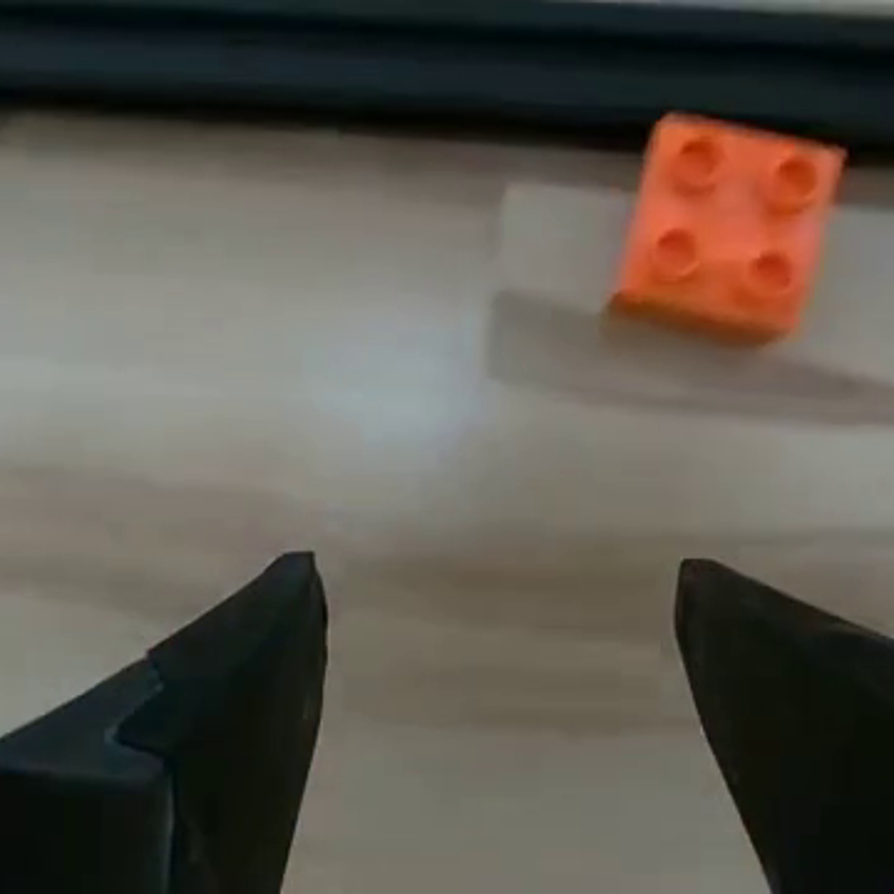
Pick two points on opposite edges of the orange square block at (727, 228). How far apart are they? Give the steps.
True size: about 3.3 cm
Edge pixels: (634, 204), (819, 253)
Apparent size = sqrt((819 - 634)^2 + (253 - 204)^2) = 191 px
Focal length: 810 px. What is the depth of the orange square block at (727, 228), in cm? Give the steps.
Distance from the camera = focal length * true size / apparent size = 810 * 3.3 / 191 = 14.0 cm
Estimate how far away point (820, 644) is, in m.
0.078
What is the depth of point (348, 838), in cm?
17.0
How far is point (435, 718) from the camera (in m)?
0.168
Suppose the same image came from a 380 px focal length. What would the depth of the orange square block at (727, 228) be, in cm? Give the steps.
Distance from the camera = focal length * true size / apparent size = 380 * 3.3 / 191 = 6.6 cm
